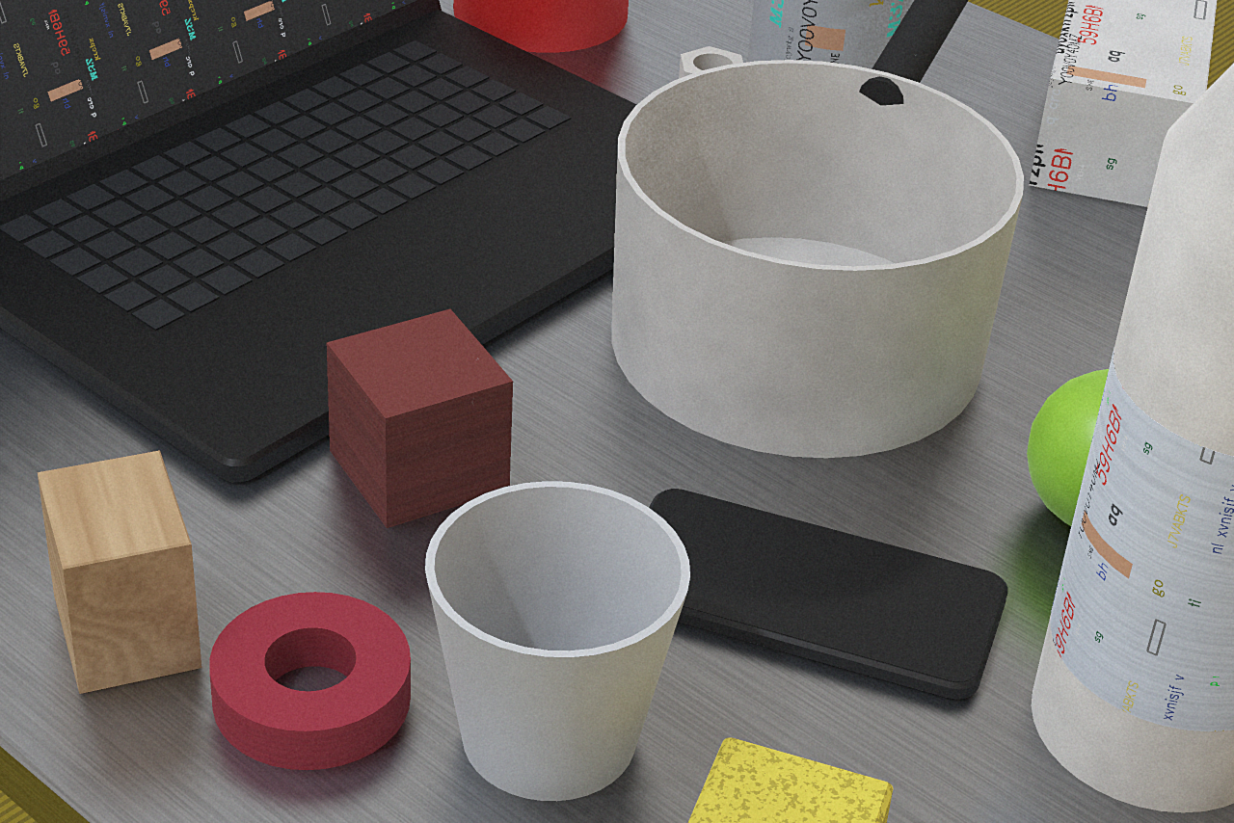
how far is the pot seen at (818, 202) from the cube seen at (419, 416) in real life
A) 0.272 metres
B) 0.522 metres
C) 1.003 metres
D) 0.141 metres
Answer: A)
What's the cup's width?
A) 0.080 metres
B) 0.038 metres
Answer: A)
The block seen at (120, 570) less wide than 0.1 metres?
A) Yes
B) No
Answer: A)
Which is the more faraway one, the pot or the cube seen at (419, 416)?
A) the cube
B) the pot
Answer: B)
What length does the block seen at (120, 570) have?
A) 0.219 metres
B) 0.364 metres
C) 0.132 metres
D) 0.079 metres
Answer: D)
